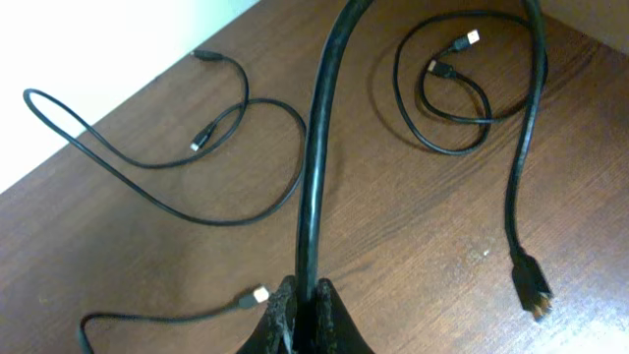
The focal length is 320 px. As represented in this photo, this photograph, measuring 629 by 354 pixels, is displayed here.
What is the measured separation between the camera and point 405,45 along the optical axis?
42.5cm

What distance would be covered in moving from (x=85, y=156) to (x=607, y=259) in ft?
2.080

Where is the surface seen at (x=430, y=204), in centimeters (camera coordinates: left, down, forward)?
(-12.7, 3.0, 33.8)

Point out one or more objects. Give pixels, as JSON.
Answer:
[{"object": "metal-tipped plug", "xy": [532, 288]}, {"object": "smooth black cord", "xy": [316, 147]}]

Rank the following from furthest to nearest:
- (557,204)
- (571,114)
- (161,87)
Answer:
(161,87)
(571,114)
(557,204)

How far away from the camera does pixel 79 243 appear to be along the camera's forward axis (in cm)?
40.7

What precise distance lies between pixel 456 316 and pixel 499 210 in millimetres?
114

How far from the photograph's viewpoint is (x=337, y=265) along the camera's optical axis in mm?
333

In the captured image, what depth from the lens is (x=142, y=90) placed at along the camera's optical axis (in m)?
0.492

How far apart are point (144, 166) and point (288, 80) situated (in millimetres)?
228

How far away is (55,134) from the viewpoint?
1.511 feet

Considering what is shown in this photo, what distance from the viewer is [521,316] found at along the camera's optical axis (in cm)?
28.4

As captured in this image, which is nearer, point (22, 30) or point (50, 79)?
point (22, 30)

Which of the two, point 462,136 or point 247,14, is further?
point 247,14

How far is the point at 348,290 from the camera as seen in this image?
12.64 inches

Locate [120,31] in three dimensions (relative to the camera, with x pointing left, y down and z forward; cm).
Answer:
(25.6, -19.3, 42.3)

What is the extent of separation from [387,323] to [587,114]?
0.308 metres

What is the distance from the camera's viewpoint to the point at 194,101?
462mm
